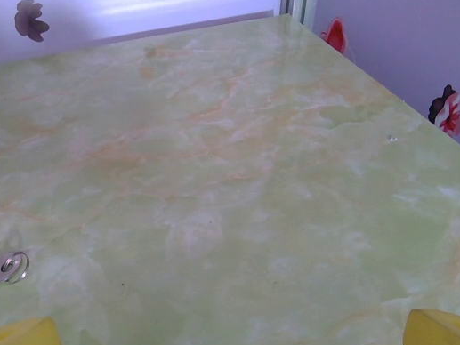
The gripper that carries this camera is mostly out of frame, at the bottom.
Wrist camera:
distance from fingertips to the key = 155 millimetres
